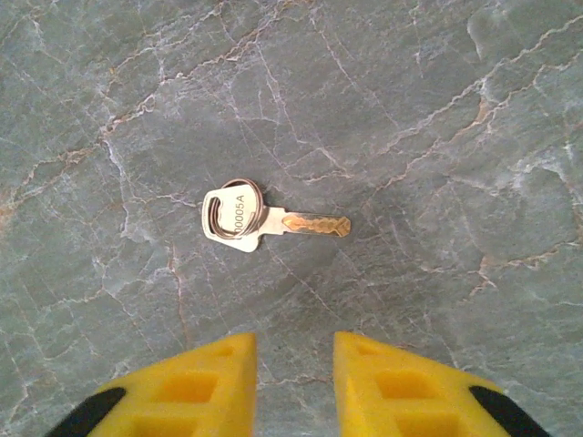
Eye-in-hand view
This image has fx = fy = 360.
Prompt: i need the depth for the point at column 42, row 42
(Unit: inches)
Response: It's about 5.8 in away.

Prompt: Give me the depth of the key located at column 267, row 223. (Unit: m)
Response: Estimated at 0.127 m.

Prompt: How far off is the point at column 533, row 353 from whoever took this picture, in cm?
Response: 11.0 cm or so.

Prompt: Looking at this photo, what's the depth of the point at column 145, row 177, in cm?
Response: I'd estimate 13.8 cm.

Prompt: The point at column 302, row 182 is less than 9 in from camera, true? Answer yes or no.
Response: yes

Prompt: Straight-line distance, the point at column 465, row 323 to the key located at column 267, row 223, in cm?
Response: 7.4 cm or so.

